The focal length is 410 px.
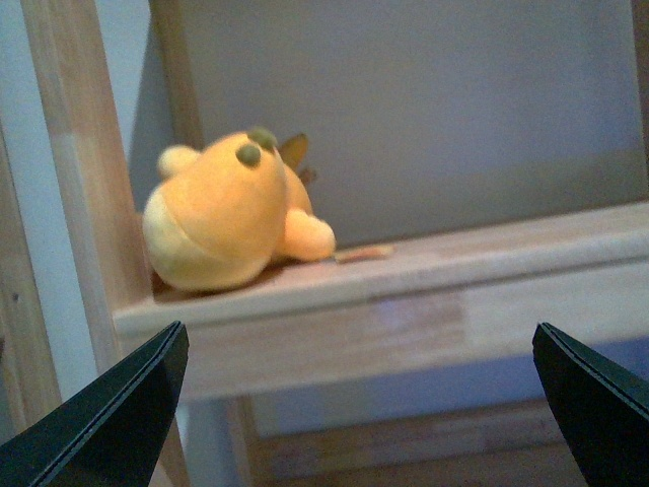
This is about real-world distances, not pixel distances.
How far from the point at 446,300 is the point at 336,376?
94 millimetres

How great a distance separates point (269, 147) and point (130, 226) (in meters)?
0.13

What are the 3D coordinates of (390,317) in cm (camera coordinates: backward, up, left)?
(-28.0, -4.8, -4.6)

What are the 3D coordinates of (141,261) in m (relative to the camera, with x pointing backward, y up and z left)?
(-0.335, -0.011, 0.152)

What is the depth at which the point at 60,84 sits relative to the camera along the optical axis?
0.895 ft

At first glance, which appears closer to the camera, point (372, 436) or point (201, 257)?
point (201, 257)

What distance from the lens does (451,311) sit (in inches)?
10.94

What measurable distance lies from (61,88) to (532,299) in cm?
35.3

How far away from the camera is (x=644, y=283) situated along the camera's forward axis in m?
0.27

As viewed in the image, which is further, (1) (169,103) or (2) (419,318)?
(1) (169,103)

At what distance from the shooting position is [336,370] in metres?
0.28

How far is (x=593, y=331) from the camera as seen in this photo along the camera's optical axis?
0.27m

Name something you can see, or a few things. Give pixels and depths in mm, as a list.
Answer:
- wooden shelf board [407,288]: 278 mm
- orange-yellow plush toy [229,218]: 277 mm
- upright post [86,171]: 285 mm

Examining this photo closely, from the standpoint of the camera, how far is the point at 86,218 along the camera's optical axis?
28.1 cm

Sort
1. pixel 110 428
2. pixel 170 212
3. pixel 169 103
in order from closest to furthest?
pixel 110 428, pixel 170 212, pixel 169 103

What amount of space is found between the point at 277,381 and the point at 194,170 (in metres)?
0.16

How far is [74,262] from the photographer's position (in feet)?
0.94

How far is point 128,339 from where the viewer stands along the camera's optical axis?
11.50 inches
